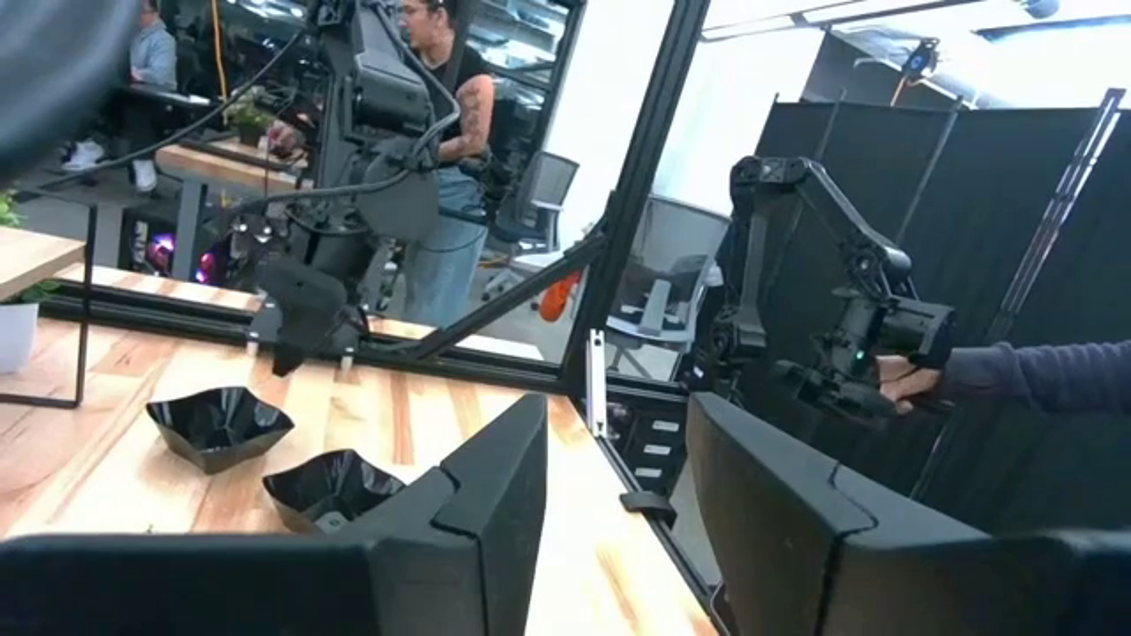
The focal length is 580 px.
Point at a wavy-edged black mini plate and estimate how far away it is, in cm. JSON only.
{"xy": [336, 486], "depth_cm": 46.5}
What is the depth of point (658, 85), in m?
0.710
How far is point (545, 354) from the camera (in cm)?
97.8
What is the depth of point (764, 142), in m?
2.787
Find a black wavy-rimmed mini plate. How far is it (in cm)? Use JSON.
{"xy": [221, 426], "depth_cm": 50.8}
